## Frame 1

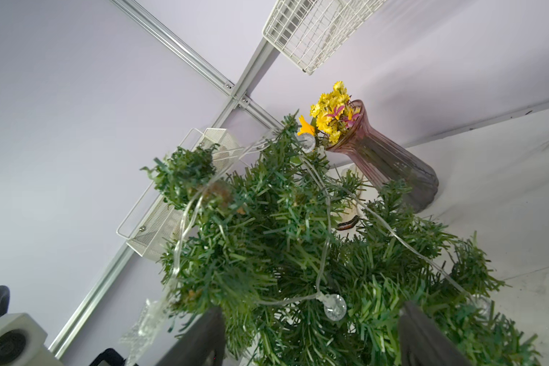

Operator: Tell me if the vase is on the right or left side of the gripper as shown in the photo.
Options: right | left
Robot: right
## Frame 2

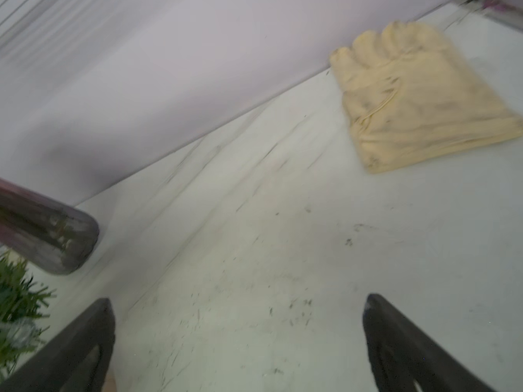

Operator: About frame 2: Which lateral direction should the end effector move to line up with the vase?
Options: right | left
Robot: left
